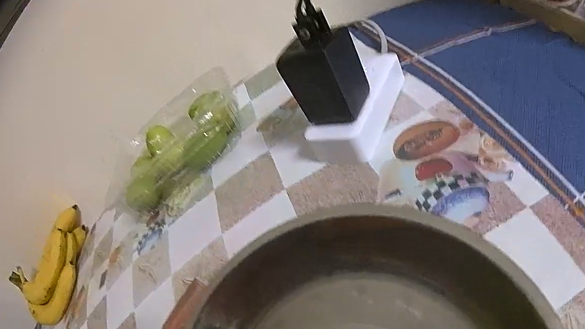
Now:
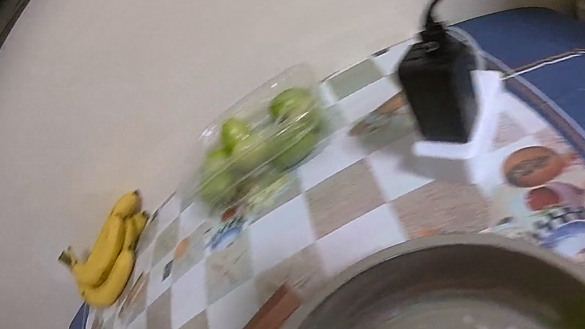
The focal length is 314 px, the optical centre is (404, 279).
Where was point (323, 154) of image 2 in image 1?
[233, 151]
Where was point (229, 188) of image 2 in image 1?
[150, 194]
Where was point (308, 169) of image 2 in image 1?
[219, 167]
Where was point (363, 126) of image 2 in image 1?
[270, 121]
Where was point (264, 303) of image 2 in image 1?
[180, 299]
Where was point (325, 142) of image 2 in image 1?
[236, 139]
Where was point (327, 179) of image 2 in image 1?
[234, 175]
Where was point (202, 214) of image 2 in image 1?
[130, 222]
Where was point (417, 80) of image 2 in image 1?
[293, 67]
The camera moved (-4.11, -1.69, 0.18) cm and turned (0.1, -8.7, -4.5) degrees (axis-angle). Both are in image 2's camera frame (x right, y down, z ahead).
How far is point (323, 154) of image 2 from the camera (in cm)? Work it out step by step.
Match in image 1: (233, 151)
Lens distortion: too large to triangulate
Depth ~ 28.7 cm
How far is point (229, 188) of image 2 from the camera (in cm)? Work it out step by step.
Match in image 1: (150, 194)
Lens distortion: too large to triangulate
Depth ~ 28.3 cm
